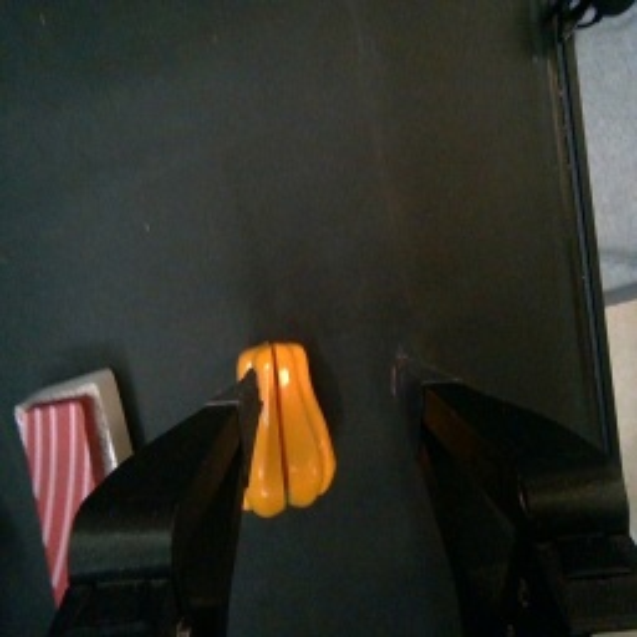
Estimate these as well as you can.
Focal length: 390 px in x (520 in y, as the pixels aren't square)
| sensor-to-pixel <220, 245> distance (millimetres) | 192 |
| 3D distance between pixel <113, 255> and pixel <411, 538> (millimetres) | 194 |
| excess range of pixel <411, 538> relative to pixel <78, 247> (millimetres) | 34 |
| depth reading for pixel <406, 110> (millimetres) | 191 |
| lens-to-pixel <175, 28> distance (millimetres) | 173 |
| distance camera to pixel <113, 255> (millimetres) | 188 |
